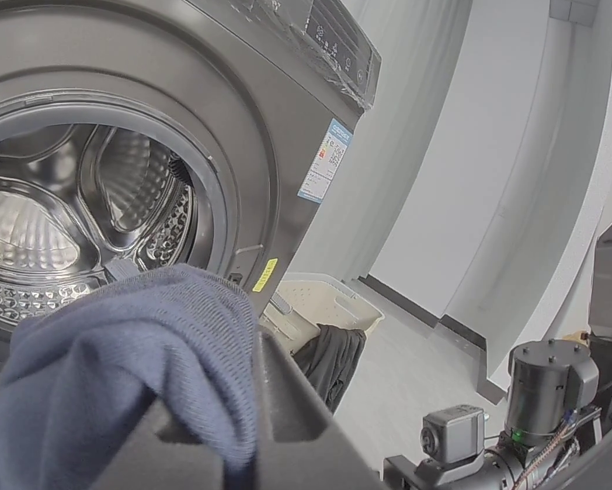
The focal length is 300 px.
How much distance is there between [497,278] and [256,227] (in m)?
2.50

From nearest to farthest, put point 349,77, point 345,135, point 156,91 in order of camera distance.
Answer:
point 156,91 → point 349,77 → point 345,135

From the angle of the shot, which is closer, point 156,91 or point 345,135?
point 156,91

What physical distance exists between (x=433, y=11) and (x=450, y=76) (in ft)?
2.36

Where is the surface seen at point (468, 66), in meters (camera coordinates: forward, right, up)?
(2.112, 1.400, 1.326)

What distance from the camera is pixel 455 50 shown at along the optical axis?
2.03 m

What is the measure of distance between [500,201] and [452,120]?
70.3 cm

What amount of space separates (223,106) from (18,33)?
18.1 cm

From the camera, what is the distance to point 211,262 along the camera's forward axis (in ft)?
1.13

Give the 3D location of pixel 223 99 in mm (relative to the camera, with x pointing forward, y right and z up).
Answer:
(245, -72, 131)

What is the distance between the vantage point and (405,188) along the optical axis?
2302mm

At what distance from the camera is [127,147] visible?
1.517ft

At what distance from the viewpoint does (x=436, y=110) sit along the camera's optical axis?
2174 millimetres

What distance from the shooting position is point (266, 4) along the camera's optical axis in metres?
0.21

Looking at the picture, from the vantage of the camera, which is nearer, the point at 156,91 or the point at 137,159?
the point at 156,91

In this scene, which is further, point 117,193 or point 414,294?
point 414,294

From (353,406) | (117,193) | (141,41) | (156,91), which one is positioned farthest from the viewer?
(353,406)

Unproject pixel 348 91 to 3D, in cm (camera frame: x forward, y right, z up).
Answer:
(35.2, 6.1, 18.7)

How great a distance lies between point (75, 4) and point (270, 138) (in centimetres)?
22.4

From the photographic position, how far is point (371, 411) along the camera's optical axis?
108.3 cm

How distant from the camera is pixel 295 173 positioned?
0.37 meters

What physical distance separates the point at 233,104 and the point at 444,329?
2.67 metres

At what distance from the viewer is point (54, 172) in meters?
0.37
